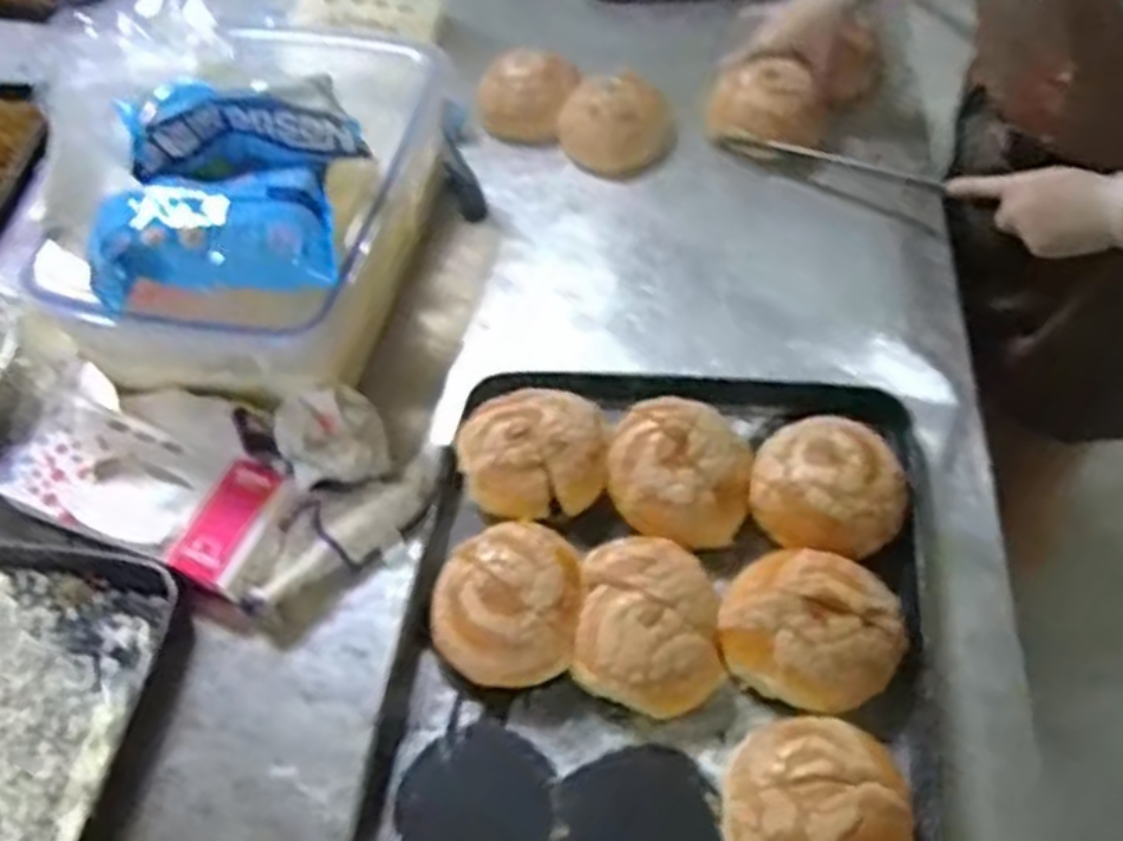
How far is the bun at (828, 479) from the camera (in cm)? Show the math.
Endpoints: (749, 487), (907, 487)
True size ≈ 12.7 cm
Size in the image = 907 - 749 = 158 px
Focal length ≈ 980 px
Depth = focal length × true size / size in the image = 980 × 12.7 / 158 = 78.8 cm
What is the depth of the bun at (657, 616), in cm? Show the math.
Endpoints: (647, 536), (648, 717)
True size ≈ 13.7 cm
Size in the image = √((648 - 647)² + (717 - 536)²) = 181 px
Depth = focal length × true size / size in the image = 980 × 13.7 / 181 = 74.2 cm
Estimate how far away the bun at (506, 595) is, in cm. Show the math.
Endpoints: (506, 521), (506, 689)
True size ≈ 13.1 cm
Size in the image = 689 - 521 = 168 px
Depth = focal length × true size / size in the image = 980 × 13.1 / 168 = 76.4 cm
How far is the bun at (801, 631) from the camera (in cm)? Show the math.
Endpoints: (717, 631), (906, 631)
True size ≈ 13.9 cm
Size in the image = 906 - 717 = 189 px
Depth = focal length × true size / size in the image = 980 × 13.9 / 189 = 72.1 cm
